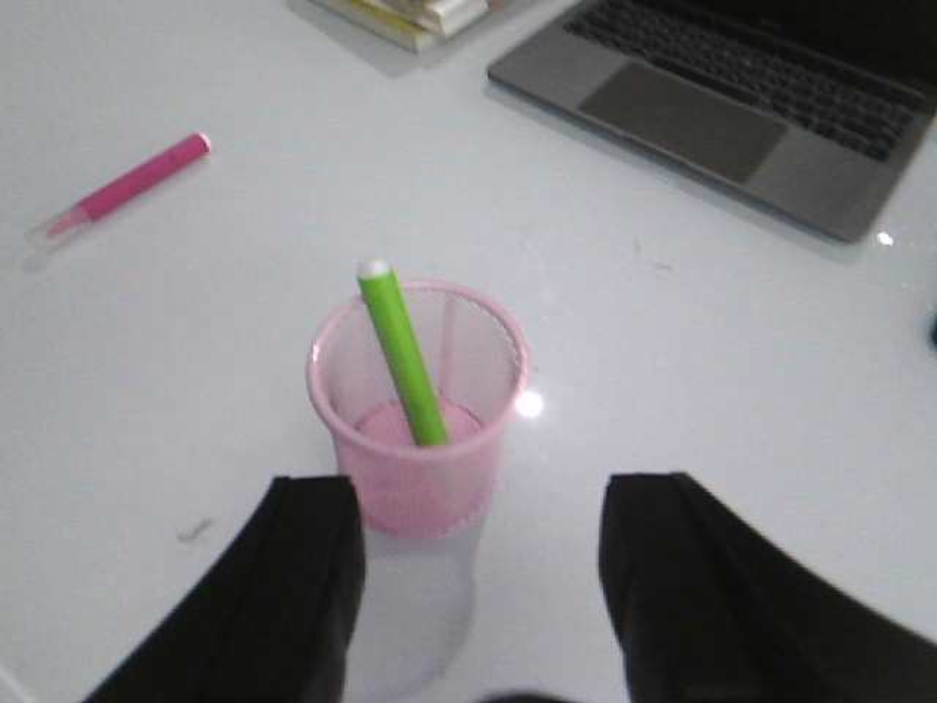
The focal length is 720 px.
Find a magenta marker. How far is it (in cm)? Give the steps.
Location: (66, 226)
Opposite edges: (35, 245), (208, 140)
Apparent size = √((208 - 35)² + (245 - 140)²) = 202 px
Actual size ≈ 12.6 cm
Depth = focal length × actual size / apparent size = 720 × 12.6 / 202 = 44.9 cm
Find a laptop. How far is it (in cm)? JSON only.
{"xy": [798, 103], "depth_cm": 54.6}
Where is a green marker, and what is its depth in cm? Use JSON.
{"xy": [378, 284], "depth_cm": 28.9}
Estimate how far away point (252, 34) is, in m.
0.593
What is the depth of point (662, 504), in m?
0.105
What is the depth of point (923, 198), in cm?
50.3
